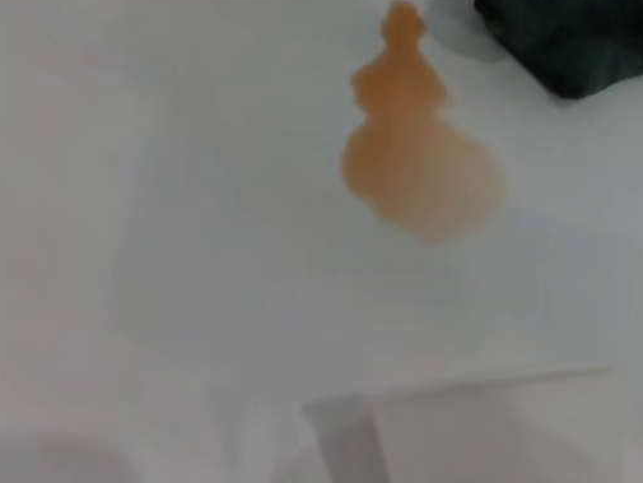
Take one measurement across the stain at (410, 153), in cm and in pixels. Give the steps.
True size: about 8.0 cm
Edges: (367, 65), (453, 239)
Apparent size = sqrt((453 - 367)^2 + (239 - 65)^2) = 194 px
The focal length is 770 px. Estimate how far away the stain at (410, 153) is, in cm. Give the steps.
Depth = focal length * true size / apparent size = 770 * 8.0 / 194 = 31.8 cm
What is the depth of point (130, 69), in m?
0.28
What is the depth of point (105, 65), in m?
0.28
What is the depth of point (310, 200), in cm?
27.9
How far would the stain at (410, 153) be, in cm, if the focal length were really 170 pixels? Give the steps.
Depth = focal length * true size / apparent size = 170 * 8.0 / 194 = 7.0 cm
